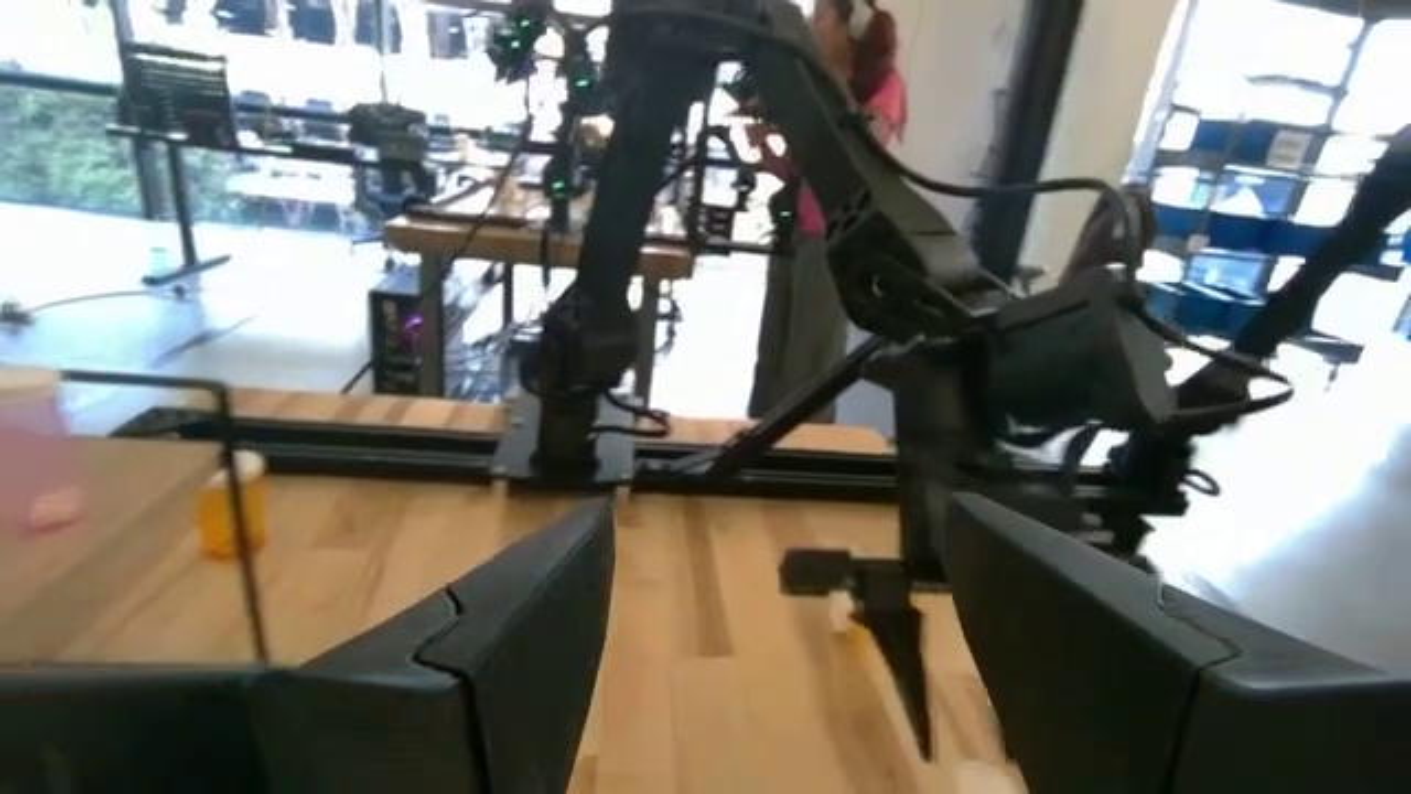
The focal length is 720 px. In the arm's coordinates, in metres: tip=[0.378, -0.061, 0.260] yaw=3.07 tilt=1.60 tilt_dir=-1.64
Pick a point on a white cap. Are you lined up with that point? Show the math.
White cap: pixel (27, 382)
Where the gripper would land if it went straight down: below the picture
Error right in the picture ~ -0.256 m
Error up in the picture ~ 0.151 m
Picture right, in the arm's axes = (cos(yaw), sin(yaw)) = (cos(3.07), sin(3.07)) = (-0.997, 0.072)
Picture up, in the arm's axes = (-sin(yaw), cos(yaw)) = (-0.072, -0.997)
Move = error right * picture right + error up * picture up = -0.256 * (-0.997, 0.072) + 0.151 * (-0.072, -0.997) = (0.244, -0.169) m
New position = tip + move = (0.378, -0.061) + (0.244, -0.169) = (0.622, -0.230) m
Length of the move = sqrt(0.244**2 + (-0.169)**2) = 0.297 m
Lined up (within 0.02 m)? 0.297 >= 0.02, so no
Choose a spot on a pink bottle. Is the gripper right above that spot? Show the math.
Pink bottle: pixel (40, 497)
Where the gripper would land if it went straight down: below the picture
Error right in the picture ~ -0.264 m
Error up in the picture ~ 0.155 m
Picture right, in the arm's axes = (cos(yaw), sin(yaw)) = (cos(3.07), sin(3.07)) = (-0.997, 0.072)
Picture up, in the arm's axes = (-sin(yaw), cos(yaw)) = (-0.072, -0.997)
Move = error right * picture right + error up * picture up = -0.264 * (-0.997, 0.072) + 0.155 * (-0.072, -0.997) = (0.252, -0.174) m
New position = tip + move = (0.378, -0.061) + (0.252, -0.174) = (0.630, -0.235) m
Length of the move = sqrt(0.252**2 + (-0.174)**2) = 0.306 m
Lined up (within 0.02 m)? 0.306 >= 0.02, so no
